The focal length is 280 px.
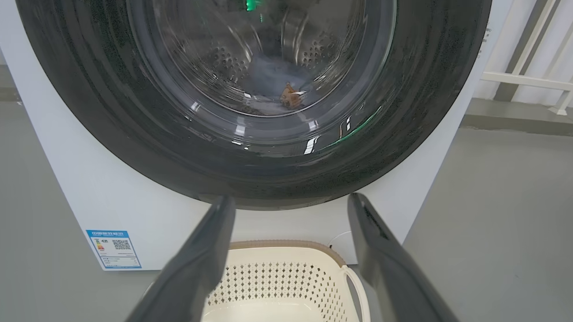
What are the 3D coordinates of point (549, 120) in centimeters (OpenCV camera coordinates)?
(122.1, -18.5, 120.7)

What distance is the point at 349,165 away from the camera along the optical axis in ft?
1.245

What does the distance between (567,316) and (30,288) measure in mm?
1019

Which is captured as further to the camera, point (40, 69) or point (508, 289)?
point (508, 289)

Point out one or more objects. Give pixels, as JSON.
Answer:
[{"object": "perforated steel drum", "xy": [225, 58]}, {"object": "washing machine door", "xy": [254, 61]}]

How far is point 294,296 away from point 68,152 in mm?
421

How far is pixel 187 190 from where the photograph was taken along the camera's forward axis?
38.3 cm

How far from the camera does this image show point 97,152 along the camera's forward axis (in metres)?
0.373

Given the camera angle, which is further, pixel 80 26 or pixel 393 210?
pixel 393 210

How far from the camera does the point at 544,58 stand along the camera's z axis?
4.002 feet

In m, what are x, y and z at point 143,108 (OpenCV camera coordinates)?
(-0.167, -0.061, 0.333)

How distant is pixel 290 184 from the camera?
1.273 feet

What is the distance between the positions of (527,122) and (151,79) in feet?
5.079

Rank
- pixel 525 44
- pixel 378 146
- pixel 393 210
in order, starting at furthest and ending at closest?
pixel 525 44
pixel 393 210
pixel 378 146

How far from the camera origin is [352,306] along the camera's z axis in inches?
15.64

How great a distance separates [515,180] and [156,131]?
43.48 inches

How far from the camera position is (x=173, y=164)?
1.187 feet

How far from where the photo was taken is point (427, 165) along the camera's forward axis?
434mm
